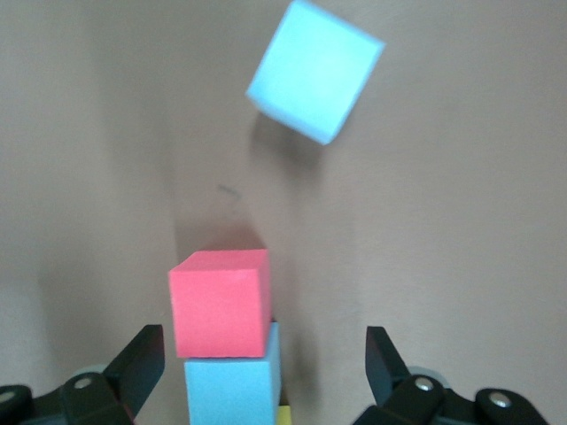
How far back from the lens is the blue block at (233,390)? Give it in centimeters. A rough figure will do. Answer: 23 centimeters
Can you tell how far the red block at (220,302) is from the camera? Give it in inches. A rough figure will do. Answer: 9 inches
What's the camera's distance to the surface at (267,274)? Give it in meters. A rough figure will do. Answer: 0.28 meters
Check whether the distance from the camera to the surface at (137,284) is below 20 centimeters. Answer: no
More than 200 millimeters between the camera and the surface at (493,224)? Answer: yes
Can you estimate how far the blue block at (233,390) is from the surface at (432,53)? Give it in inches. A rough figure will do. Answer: 11 inches
